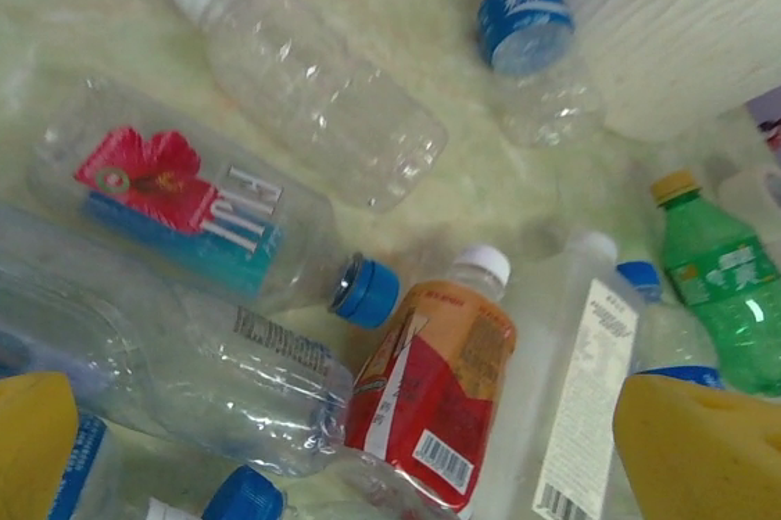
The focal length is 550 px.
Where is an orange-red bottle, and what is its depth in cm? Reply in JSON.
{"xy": [427, 386], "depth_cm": 21.8}
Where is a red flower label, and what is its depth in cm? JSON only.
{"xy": [192, 205], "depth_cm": 21.5}
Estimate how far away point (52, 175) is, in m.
0.207
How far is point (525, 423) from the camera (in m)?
0.238
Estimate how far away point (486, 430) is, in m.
0.221
